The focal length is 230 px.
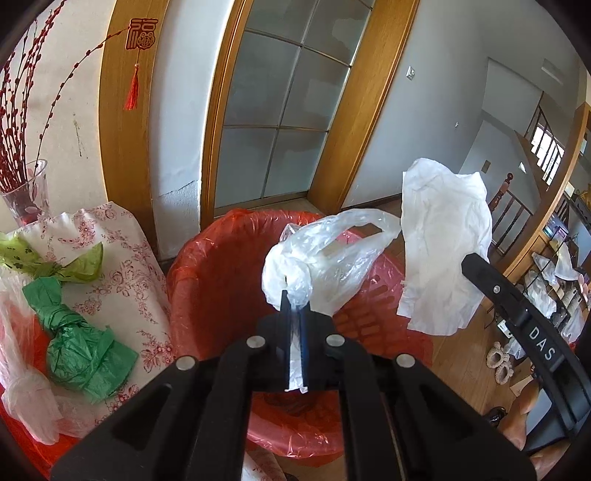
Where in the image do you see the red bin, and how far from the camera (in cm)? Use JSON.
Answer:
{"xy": [207, 266], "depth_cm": 20.7}

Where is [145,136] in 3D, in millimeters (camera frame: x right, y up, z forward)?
(-434, 308, 508)

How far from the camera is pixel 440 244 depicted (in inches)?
5.71

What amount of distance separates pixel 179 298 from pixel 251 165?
118.2 centimetres

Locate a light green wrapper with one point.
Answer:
(85, 266)

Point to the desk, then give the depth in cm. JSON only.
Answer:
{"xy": [122, 252], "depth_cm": 18.4}

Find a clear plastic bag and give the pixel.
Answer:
[325,259]

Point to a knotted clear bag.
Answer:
(26, 392)

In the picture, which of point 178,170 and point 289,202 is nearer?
point 178,170

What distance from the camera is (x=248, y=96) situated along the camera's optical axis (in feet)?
3.029

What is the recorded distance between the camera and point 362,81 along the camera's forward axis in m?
1.078

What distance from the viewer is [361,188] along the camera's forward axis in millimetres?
1617

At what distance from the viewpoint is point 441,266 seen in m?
0.141

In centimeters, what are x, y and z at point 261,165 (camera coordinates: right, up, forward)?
(-19.1, 44.9, 128.4)

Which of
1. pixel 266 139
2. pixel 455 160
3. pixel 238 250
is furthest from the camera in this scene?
pixel 455 160

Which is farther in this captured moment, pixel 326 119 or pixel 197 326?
pixel 326 119

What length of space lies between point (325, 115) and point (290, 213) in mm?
1278

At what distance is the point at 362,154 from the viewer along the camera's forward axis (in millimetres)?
1295

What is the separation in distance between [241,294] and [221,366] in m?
0.249

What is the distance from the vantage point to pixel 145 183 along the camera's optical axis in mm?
604

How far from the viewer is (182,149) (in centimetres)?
64.1

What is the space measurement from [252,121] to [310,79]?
1.385 ft
